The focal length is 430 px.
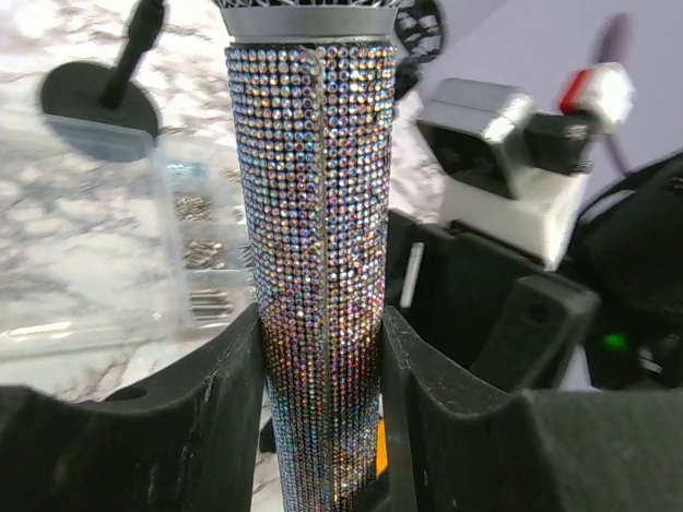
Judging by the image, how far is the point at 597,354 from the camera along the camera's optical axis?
0.817 feet

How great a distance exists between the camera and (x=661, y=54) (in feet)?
2.283

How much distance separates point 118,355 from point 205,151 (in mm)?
255

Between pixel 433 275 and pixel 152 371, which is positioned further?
pixel 152 371

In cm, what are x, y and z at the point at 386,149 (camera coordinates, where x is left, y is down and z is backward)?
(-1.1, -2.6, -10.3)

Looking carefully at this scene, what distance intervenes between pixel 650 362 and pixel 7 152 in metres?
0.494

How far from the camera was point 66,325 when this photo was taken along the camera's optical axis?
34.2cm

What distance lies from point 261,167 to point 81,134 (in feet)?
1.257

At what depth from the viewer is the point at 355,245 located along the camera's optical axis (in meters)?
0.106

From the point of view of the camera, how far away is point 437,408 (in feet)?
0.201

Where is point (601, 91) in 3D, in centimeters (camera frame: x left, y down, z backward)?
(-8.9, -5.6, -14.5)

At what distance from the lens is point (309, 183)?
9.6 centimetres

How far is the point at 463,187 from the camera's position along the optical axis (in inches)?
7.37

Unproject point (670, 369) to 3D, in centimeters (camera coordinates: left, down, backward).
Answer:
(-17.7, 6.1, -22.6)

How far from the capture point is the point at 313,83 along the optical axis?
0.086 metres

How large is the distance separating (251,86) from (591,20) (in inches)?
35.50

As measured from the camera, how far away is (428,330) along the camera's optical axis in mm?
201

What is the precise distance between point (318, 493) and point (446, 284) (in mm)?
99

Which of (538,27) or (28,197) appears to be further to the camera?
(538,27)

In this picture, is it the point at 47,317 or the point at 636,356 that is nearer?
the point at 636,356

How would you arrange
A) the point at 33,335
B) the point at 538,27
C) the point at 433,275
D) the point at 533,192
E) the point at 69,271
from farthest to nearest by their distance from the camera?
the point at 538,27, the point at 69,271, the point at 33,335, the point at 433,275, the point at 533,192

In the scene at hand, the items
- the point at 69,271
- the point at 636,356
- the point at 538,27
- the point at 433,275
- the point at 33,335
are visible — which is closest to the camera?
the point at 433,275

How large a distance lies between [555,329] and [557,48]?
0.849 meters
